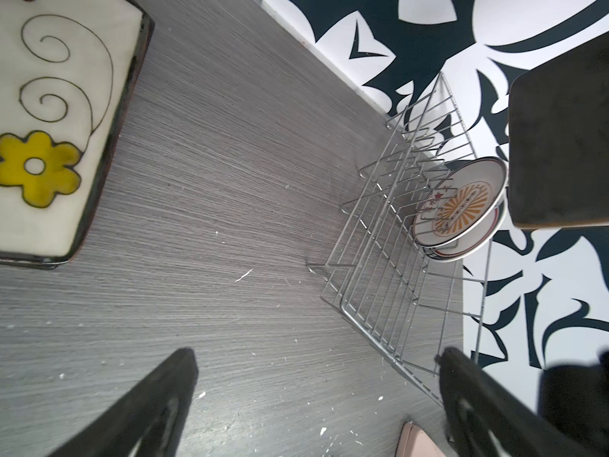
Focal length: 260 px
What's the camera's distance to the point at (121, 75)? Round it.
22cm

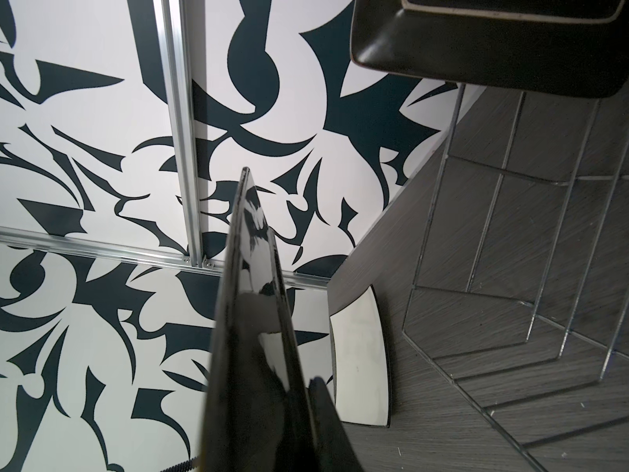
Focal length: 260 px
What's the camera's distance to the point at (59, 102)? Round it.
38cm

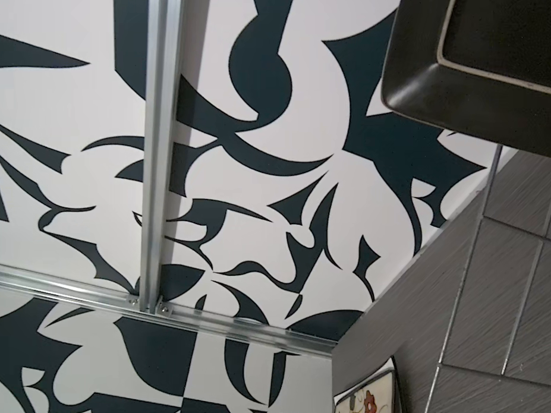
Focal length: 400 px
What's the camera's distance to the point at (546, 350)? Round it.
33cm

